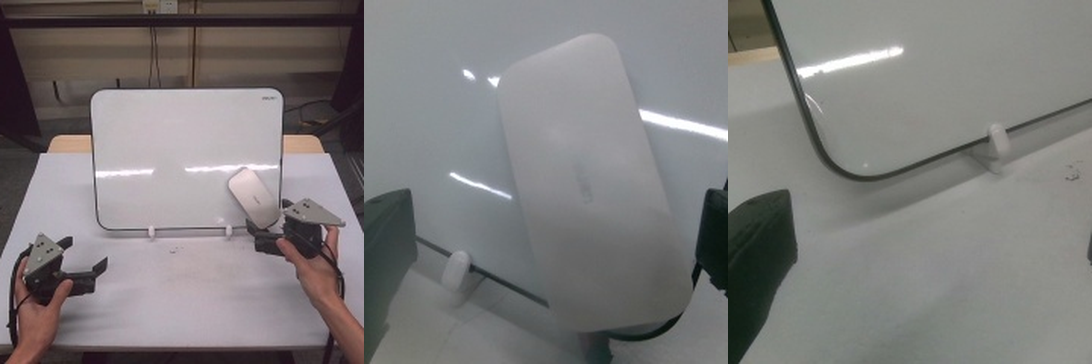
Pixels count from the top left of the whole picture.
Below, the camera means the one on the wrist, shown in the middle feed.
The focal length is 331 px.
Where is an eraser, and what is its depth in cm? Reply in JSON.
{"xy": [593, 182], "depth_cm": 16.2}
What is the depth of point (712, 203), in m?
0.088
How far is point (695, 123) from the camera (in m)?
0.151
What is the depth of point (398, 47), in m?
0.214
